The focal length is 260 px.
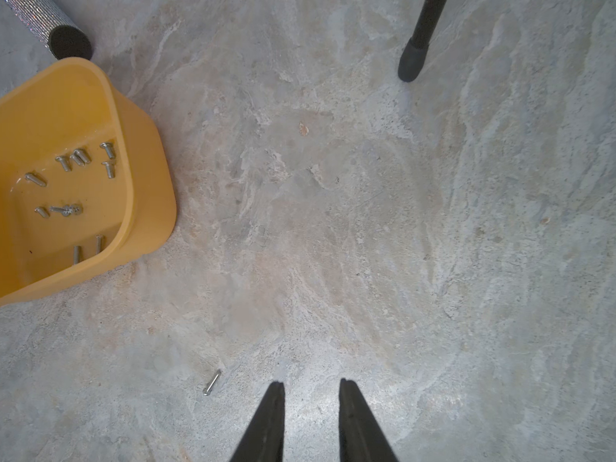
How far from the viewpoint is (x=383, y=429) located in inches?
8.17

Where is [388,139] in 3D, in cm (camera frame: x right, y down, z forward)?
(6.9, -7.2, 22.4)

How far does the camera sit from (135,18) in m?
0.301

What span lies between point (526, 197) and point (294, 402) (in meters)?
0.247

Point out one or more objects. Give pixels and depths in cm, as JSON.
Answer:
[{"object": "desktop", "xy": [393, 240], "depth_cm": 21.7}, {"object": "loose screw", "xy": [212, 382], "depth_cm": 24.5}]

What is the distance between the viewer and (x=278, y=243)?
0.794ft

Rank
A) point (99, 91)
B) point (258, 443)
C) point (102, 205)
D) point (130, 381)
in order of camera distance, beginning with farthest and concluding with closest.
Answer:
1. point (102, 205)
2. point (130, 381)
3. point (99, 91)
4. point (258, 443)

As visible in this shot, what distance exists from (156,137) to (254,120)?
0.331 ft

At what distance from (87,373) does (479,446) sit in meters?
0.393

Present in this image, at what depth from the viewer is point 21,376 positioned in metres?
0.312

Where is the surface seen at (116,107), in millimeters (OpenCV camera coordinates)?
(-152, -92, 213)

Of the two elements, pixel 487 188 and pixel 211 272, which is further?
pixel 211 272

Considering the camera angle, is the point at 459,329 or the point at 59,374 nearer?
the point at 459,329

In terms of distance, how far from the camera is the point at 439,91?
217 millimetres

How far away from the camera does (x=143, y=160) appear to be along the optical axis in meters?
0.229

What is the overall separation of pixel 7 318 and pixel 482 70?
57.1 cm

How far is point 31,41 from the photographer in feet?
1.116

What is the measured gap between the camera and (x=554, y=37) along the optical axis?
0.200m
